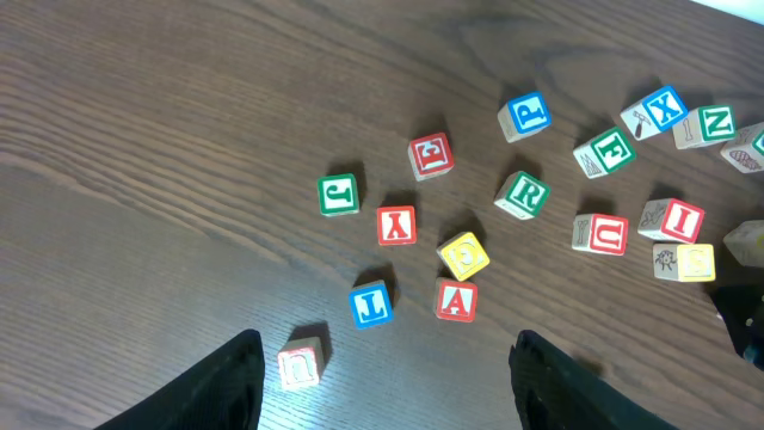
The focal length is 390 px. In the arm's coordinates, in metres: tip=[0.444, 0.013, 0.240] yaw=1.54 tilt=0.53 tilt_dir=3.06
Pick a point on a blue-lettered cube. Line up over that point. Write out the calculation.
Blue-lettered cube: pixel (370, 298)
Where the gripper would land: (374, 275)
Gap right in the picture ≈ -0.004 m
Gap up in the picture ≈ -0.015 m
Picture right, in the arm's axes = (cos(yaw), sin(yaw)) = (cos(1.54), sin(1.54)) = (0.031, 1.000)
Picture up, in the arm's axes = (-sin(yaw), cos(yaw)) = (-1.000, 0.031)
Move = gap right * picture right + gap up * picture up = -0.004 * (0.031, 1.000) + (-0.015) * (-1.000, 0.031) = (0.015, -0.004) m
Target = tip + move = (0.444, 0.013) + (0.015, -0.004) = (0.459, 0.009) m
Length of the move = sqrt(0.015^2 + (-0.004)^2) = 0.016 m
Already lined up (within 0.02 m)? 0.016 < 0.02, so yes
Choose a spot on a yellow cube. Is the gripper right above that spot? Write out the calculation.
Yellow cube: pixel (462, 255)
Where the gripper would land: (374, 275)
Gap right in the picture ≈ 0.069 m
Gap up in the picture ≈ 0.019 m
Picture right, in the arm's axes = (cos(yaw), sin(yaw)) = (cos(1.54), sin(1.54)) = (0.031, 1.000)
Picture up, in the arm's axes = (-sin(yaw), cos(yaw)) = (-1.000, 0.031)
Move = gap right * picture right + gap up * picture up = 0.069 * (0.031, 1.000) + 0.019 * (-1.000, 0.031) = (-0.017, 0.070) m
Target = tip + move = (0.444, 0.013) + (-0.017, 0.070) = (0.427, 0.083) m
Length of the move = sqrt((-0.017)^2 + 0.070^2) = 0.072 m
Lined up (within 0.02 m)? 0.072 >= 0.02, so no
